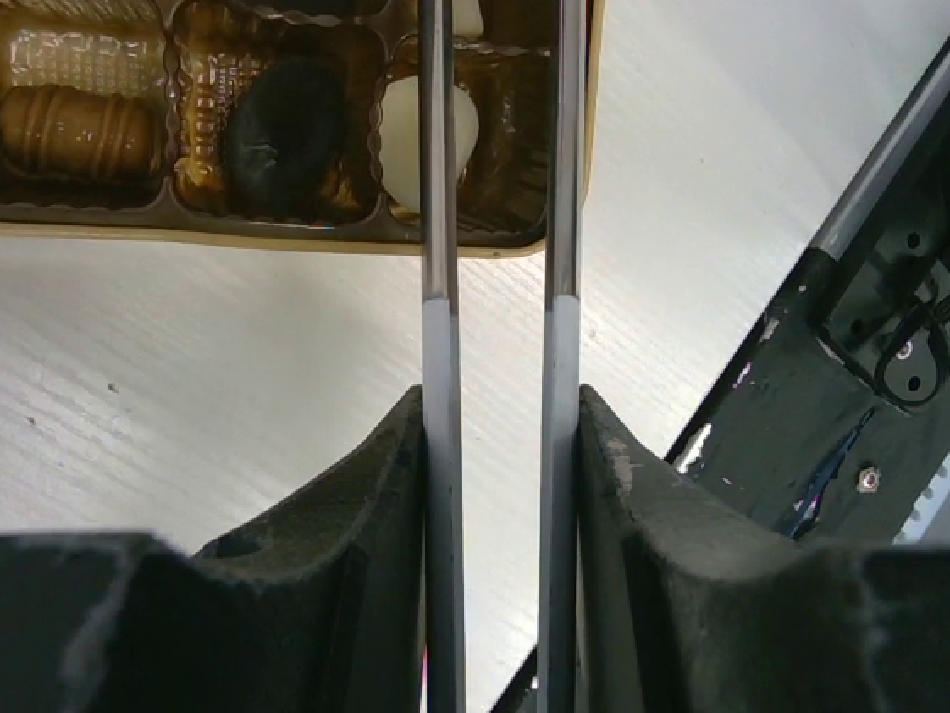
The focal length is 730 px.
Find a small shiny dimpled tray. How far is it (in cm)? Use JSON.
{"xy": [104, 68], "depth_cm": 16.5}
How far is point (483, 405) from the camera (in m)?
0.233
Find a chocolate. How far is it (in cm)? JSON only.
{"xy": [283, 132], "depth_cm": 16.8}
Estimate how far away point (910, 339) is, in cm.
28.1
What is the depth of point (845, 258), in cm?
27.3
